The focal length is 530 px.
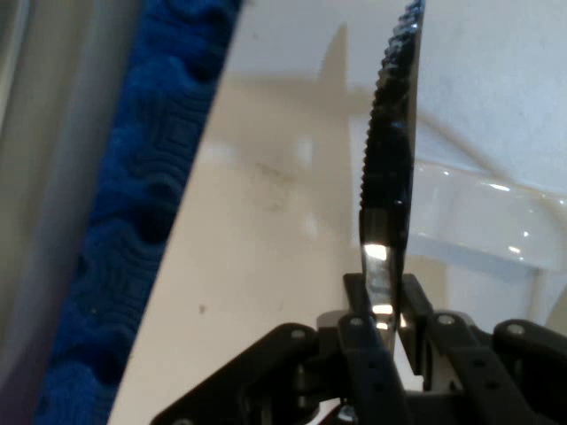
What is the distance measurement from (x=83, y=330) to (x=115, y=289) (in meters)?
0.060

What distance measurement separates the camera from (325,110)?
242 millimetres

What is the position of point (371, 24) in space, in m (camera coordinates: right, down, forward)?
(0.038, -0.081, 0.233)

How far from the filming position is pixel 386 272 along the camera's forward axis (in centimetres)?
16.1

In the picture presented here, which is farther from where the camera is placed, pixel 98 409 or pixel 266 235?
pixel 98 409

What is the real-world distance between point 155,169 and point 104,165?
0.049m

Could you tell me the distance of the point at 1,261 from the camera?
525 mm

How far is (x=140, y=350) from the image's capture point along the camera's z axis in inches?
10.89

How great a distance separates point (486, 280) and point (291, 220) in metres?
0.094

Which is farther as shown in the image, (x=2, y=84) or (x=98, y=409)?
(x=98, y=409)

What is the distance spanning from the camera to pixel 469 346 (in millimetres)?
122

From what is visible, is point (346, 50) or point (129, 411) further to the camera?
point (129, 411)

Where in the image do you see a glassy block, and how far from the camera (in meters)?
(483, 218), 0.239 meters

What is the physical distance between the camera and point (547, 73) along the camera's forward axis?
0.229 metres

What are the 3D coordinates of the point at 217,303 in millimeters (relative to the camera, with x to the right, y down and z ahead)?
(-33, 46, 266)

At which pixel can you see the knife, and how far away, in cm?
[390,133], 15.0 cm

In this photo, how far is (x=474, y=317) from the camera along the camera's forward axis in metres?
0.251

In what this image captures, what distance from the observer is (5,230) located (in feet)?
1.679

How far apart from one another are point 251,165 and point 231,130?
0.018 m
